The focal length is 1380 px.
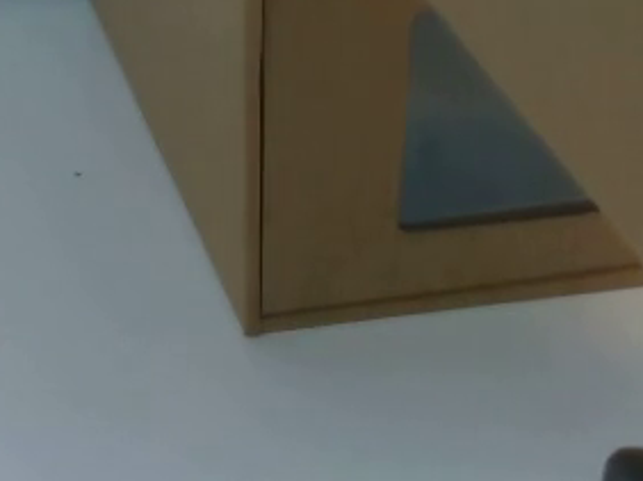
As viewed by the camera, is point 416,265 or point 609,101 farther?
point 416,265

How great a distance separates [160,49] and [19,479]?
185mm

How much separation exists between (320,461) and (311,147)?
3.43 inches

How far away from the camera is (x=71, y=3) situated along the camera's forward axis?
0.641 metres

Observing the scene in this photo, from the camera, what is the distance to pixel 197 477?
0.355 m

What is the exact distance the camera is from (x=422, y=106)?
0.413 meters

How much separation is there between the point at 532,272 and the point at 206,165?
0.105 meters

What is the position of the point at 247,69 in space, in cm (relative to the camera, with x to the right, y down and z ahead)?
(-2.0, -4.6, 37.0)

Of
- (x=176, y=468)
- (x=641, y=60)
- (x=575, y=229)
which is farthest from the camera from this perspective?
(x=575, y=229)

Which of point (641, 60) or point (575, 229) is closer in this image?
point (641, 60)

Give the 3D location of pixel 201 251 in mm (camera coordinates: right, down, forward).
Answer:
(-39, 4, 452)

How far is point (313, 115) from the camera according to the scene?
38.1cm

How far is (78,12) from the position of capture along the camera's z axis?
2.074 ft

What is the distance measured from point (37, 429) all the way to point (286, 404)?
69 millimetres

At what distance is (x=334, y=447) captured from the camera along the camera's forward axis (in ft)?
1.207

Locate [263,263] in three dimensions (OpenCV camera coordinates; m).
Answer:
(-0.017, 0.007, 0.401)

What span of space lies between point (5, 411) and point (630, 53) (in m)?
0.216

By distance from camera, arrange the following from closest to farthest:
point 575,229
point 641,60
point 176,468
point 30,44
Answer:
point 641,60 → point 176,468 → point 575,229 → point 30,44

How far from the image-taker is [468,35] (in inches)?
11.00

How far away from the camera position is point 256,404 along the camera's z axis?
15.07 inches

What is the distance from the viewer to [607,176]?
0.776 ft

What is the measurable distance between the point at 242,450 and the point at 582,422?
3.64 inches

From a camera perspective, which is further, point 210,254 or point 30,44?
point 30,44
